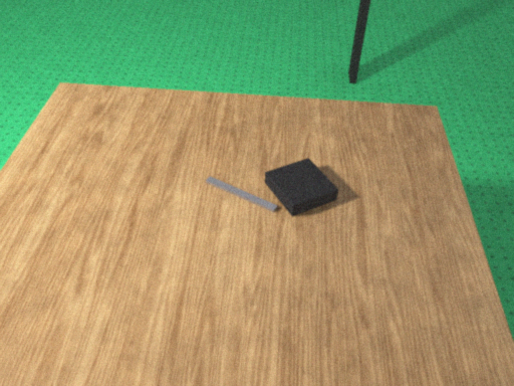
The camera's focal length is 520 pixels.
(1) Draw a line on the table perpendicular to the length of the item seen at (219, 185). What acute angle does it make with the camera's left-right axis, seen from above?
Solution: About 60 degrees
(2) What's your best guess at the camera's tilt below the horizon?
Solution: About 43 degrees
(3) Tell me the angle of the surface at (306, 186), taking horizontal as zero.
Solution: About 0 degrees
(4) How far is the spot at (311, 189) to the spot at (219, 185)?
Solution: About 0.21 metres
